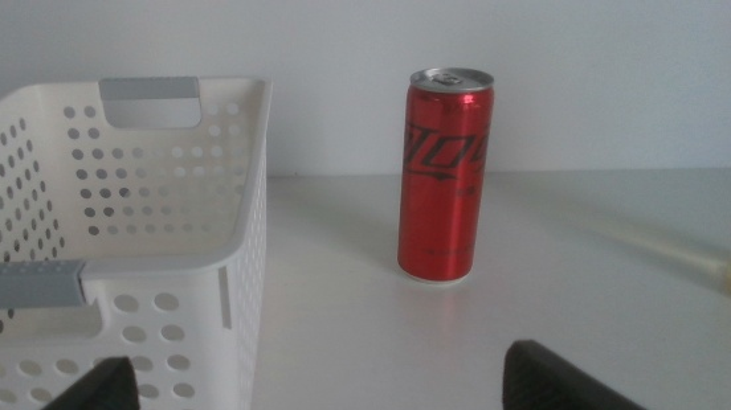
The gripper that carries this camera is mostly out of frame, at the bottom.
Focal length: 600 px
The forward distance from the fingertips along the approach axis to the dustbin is 0.36 m.
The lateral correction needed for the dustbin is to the left.
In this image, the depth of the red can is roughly 0.40 m.
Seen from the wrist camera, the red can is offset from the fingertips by 0.09 m right.
